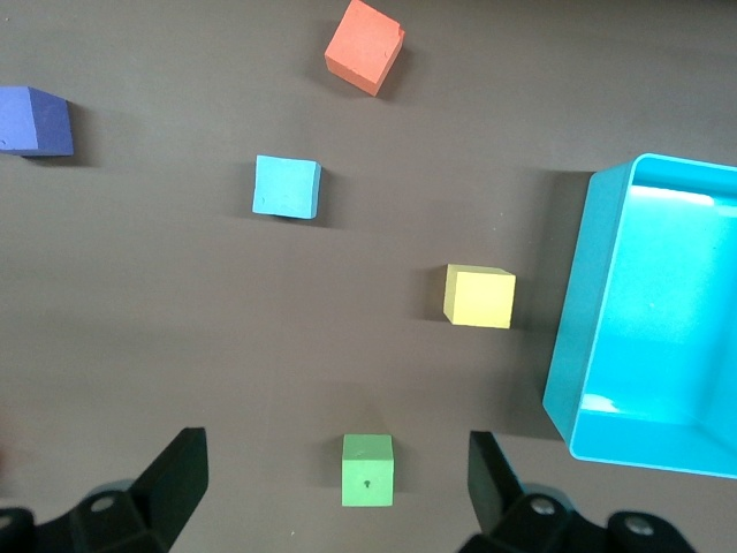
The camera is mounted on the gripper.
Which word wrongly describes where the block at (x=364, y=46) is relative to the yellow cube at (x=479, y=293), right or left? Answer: right
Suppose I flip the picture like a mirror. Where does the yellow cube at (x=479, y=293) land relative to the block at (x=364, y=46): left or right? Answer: left
